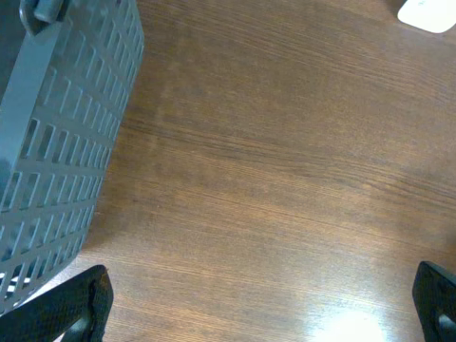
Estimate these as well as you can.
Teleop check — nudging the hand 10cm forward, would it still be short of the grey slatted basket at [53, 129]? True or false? true
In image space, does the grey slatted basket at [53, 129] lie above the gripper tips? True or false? true
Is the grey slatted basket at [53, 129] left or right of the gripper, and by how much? 6in left
